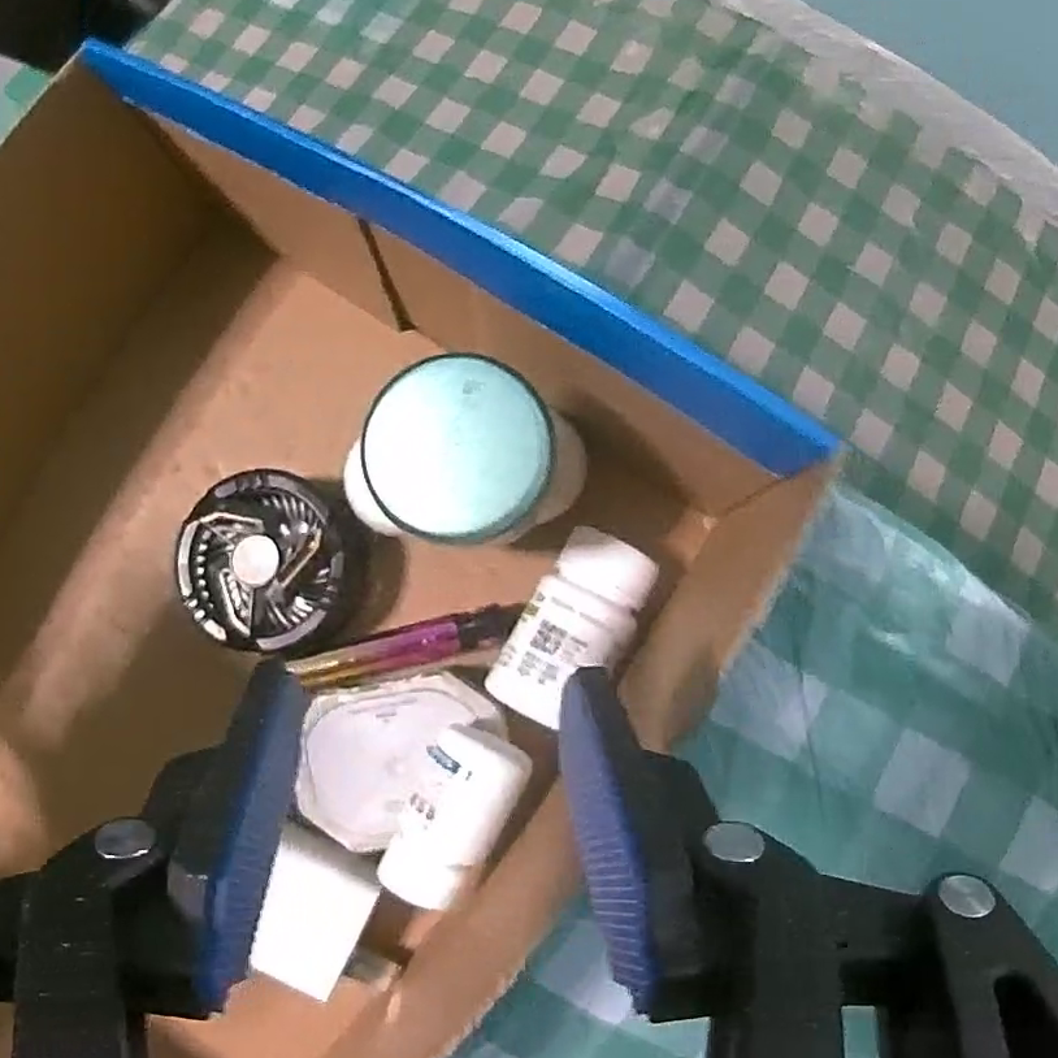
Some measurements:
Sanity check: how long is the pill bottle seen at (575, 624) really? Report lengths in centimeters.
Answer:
5.6 centimeters
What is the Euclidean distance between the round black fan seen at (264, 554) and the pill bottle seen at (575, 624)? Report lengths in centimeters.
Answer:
9.4 centimeters
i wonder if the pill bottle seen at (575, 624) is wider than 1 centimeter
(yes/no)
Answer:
yes
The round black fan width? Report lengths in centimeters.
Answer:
5.8 centimeters
